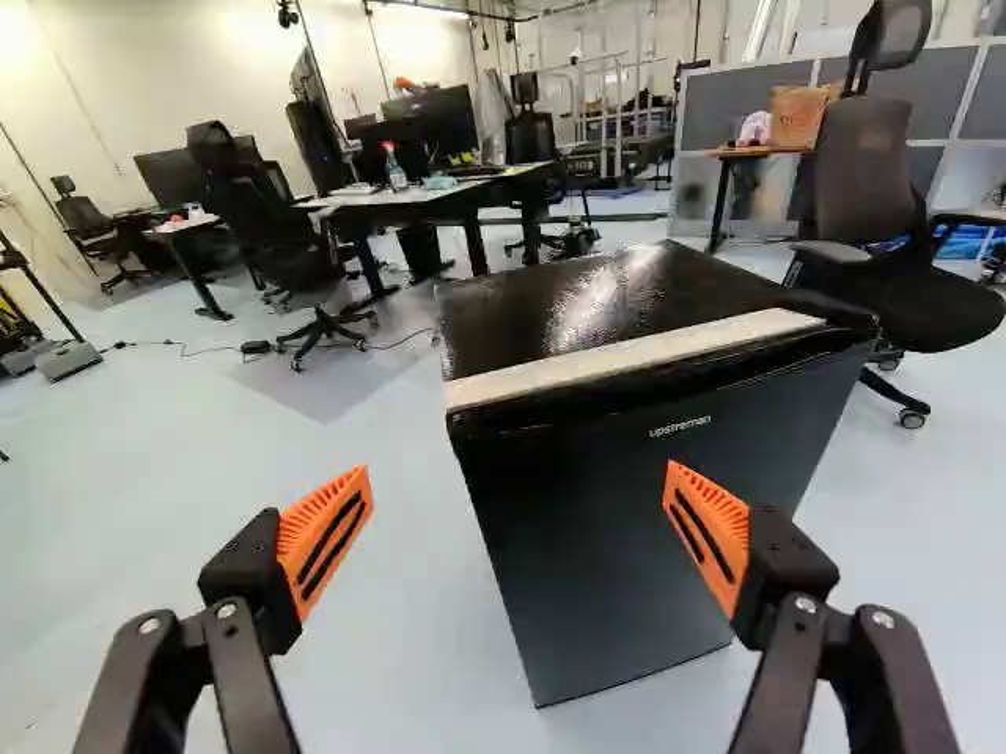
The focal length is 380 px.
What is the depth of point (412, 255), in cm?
355.5
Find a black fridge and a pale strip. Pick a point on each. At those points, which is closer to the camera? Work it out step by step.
Black fridge: pixel (550, 307), depth ≈ 53.2 cm
Pale strip: pixel (629, 358), depth ≈ 40.2 cm
Depths: 40.2 < 53.2
Closer: pale strip
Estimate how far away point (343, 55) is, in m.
5.42
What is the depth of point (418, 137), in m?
2.16
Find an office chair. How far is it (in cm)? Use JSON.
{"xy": [888, 275], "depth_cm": 124.1}
